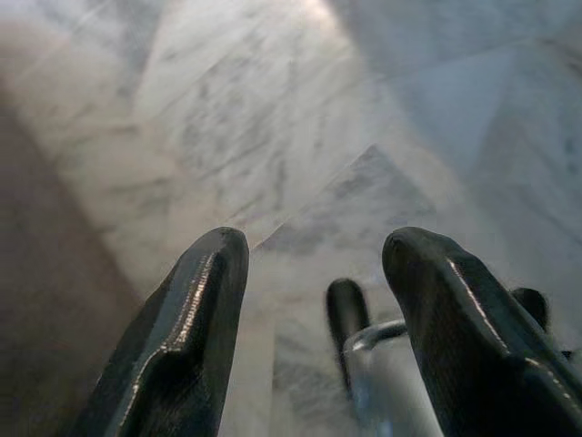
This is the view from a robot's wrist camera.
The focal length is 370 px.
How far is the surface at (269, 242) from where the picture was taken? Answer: The surface at (269, 242) appears at a camera distance of 66.4cm.
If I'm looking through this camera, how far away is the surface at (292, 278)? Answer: From the viewpoint of this photo, the surface at (292, 278) is 65.6cm away.
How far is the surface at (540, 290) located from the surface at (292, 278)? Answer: Going straight from the surface at (540, 290) to the surface at (292, 278) covers 42.5cm.
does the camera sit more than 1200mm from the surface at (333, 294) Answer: no
